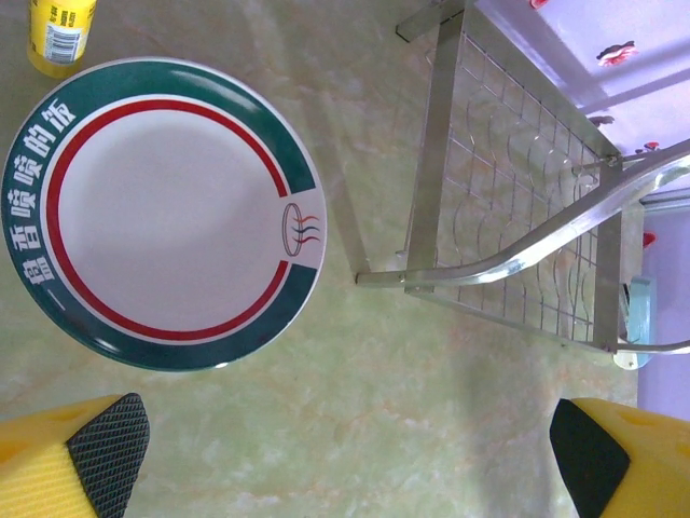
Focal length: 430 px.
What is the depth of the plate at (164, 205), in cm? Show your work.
Physical span ≈ 19.3 cm
Opposite edges: (163, 58), (163, 369)
Span in pixels = 369 − 58 = 311 px
Distance from the camera = focal length × physical span ÷ span in pixels = 430 × 19.3 ÷ 311 = 26.7 cm
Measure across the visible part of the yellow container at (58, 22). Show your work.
Physical span ≈ 3.1 cm
Opposite edges: (29, 38), (86, 39)
Span in pixels = √((86 − 29)² + (39 − 38)²) = 57 px
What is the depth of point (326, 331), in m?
0.354
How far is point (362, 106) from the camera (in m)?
0.397
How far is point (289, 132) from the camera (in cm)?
31.8
